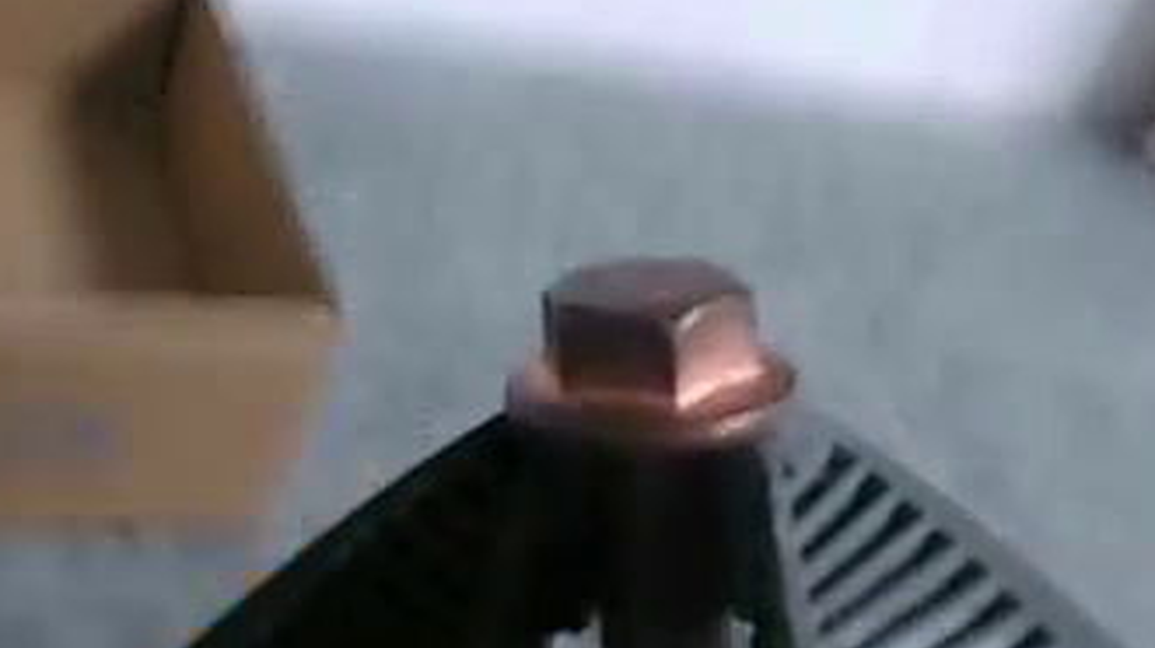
Looking at this photo, what's the depth of the copper flanged bolt at <659, 362>? Report lengths in inches. Round it. Digits only.
5
Does a 2 inches opening suffice to grasp the copper flanged bolt at <659, 362> across its width? Return a boolean.
true
